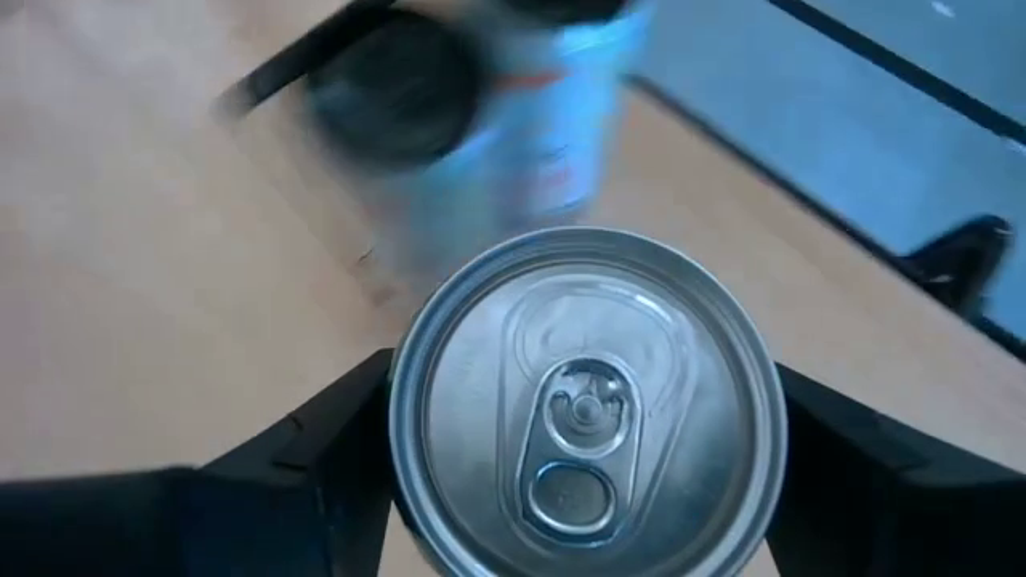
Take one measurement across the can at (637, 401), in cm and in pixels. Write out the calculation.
Actual span ≈ 5.5 cm
Endpoints: (390, 401), (783, 401)
Span in pixels = 783 - 390 = 393 px
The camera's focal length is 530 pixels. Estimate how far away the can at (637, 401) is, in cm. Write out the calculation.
Distance from the camera = focal length × actual span / span in pixels = 530 × 5.5 / 393 = 7.4 cm
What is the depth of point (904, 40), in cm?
141.1
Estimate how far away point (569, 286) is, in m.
0.076
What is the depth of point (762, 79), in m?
1.372
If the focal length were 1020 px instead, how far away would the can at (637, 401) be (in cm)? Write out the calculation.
Distance from the camera = focal length × actual span / span in pixels = 1020 × 5.5 / 393 = 14.3 cm
